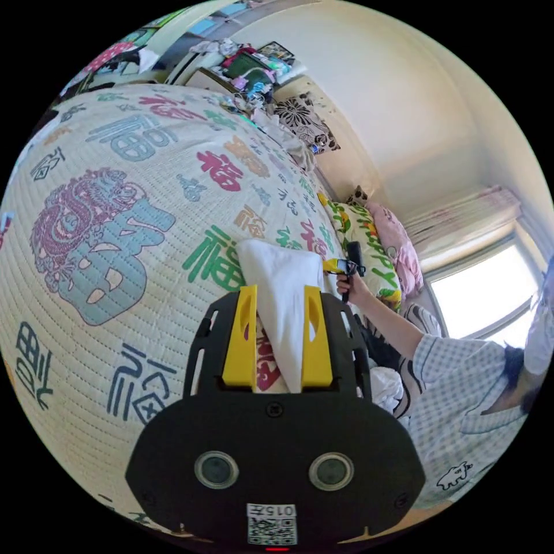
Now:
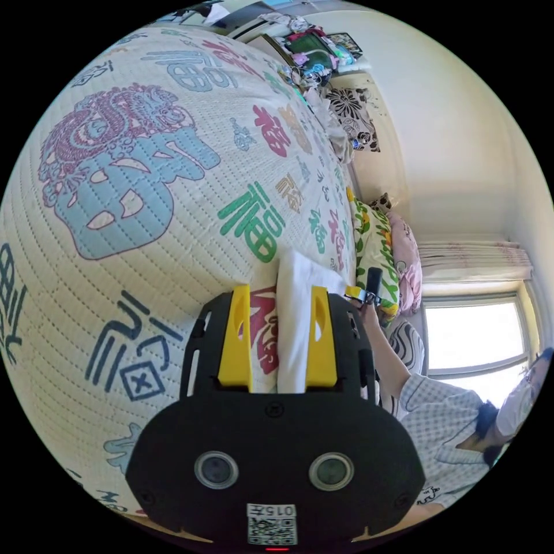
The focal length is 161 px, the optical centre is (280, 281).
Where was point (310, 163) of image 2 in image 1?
[268, 186]
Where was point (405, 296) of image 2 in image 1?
[405, 279]
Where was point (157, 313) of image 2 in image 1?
[152, 356]
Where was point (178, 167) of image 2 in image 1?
[141, 238]
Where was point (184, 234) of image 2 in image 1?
[159, 290]
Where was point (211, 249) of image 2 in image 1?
[184, 296]
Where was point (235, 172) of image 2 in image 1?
[191, 225]
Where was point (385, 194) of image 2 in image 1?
[358, 186]
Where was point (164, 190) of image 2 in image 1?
[135, 261]
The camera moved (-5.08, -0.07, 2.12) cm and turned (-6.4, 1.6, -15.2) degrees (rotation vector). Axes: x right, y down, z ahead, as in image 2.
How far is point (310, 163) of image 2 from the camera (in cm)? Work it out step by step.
Same point in image 1: (268, 186)
Lens distortion: too large to triangulate
Estimated depth ≈ 40.5 cm
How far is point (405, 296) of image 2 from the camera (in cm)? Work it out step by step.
Same point in image 1: (405, 279)
Lens distortion: too large to triangulate
Estimated depth ≈ 96.3 cm
